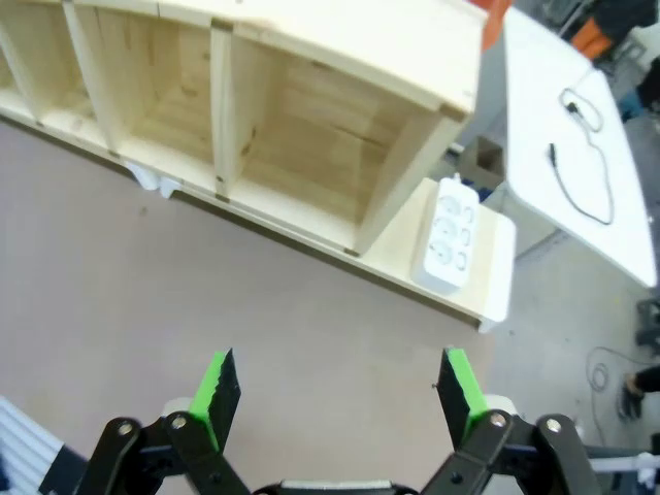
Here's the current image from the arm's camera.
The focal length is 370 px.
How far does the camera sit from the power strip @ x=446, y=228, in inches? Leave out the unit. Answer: 20.5
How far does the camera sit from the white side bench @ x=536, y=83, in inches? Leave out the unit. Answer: 39.8
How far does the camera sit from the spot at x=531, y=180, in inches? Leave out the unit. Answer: 30.8
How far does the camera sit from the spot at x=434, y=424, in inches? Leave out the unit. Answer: 19.5
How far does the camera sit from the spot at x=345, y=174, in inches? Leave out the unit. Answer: 21.1
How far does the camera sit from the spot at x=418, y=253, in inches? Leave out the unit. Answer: 20.7
